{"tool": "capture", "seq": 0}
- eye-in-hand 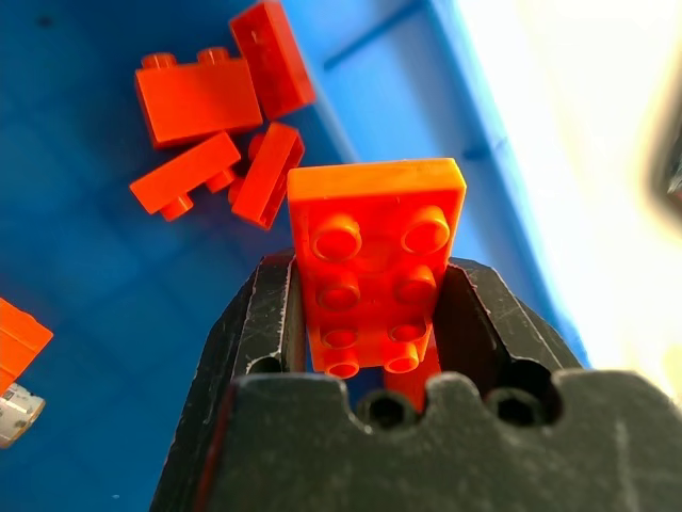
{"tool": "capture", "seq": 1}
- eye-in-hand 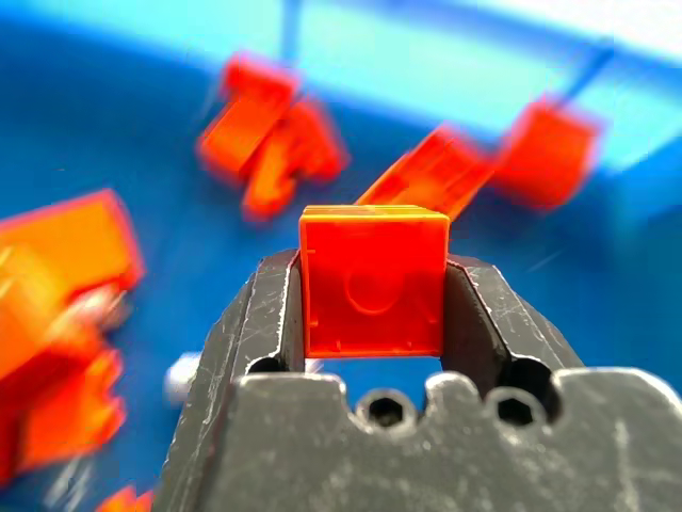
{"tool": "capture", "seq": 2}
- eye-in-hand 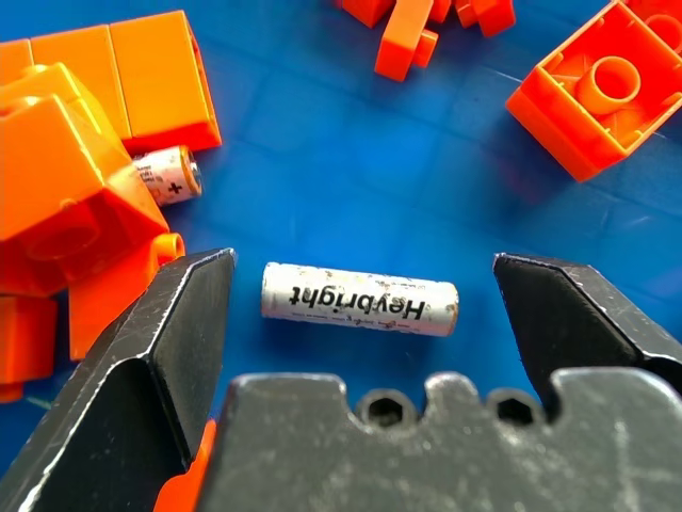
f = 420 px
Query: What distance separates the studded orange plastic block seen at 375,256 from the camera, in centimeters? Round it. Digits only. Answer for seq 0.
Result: 8
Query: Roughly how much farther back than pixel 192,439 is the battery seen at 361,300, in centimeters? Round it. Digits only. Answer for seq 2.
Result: 3
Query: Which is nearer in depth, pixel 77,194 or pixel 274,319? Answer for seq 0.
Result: pixel 274,319
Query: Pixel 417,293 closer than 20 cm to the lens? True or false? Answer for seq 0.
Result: true
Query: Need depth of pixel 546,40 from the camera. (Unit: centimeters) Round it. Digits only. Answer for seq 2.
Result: 14
